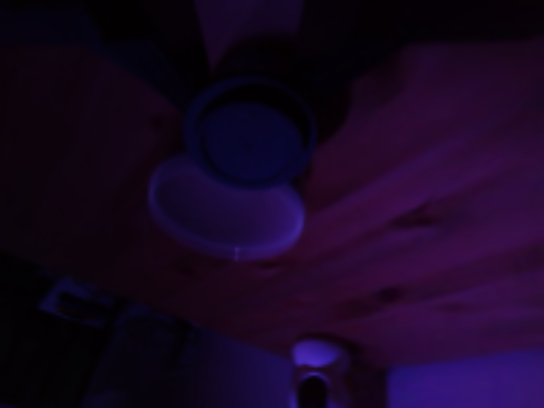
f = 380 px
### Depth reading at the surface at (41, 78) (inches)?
10.0

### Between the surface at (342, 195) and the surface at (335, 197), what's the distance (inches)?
0.3

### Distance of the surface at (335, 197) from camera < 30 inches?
Yes

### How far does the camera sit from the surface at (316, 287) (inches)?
17.2

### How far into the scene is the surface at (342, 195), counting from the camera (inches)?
11.8

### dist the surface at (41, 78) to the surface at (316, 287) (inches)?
12.9

